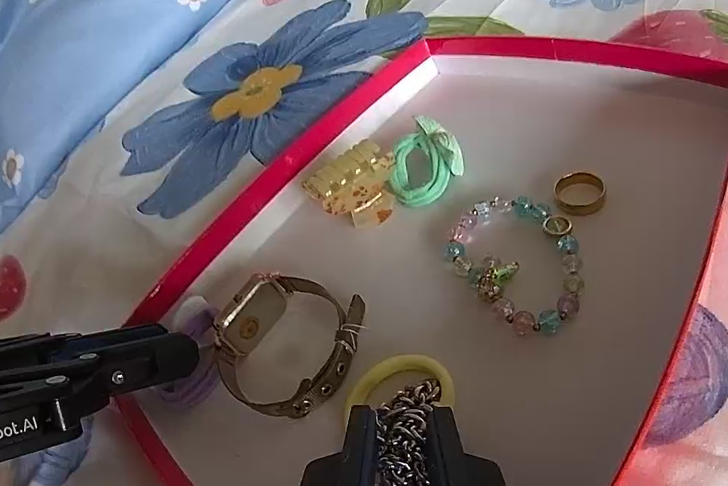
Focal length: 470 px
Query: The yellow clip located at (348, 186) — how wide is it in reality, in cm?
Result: Something like 4.0 cm.
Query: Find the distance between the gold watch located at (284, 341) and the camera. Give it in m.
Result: The camera is 0.191 m from the gold watch located at (284, 341).
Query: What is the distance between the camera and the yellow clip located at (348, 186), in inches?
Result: Close to 8.2 in.
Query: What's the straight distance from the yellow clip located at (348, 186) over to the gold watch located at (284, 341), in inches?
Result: Roughly 3.0 in.
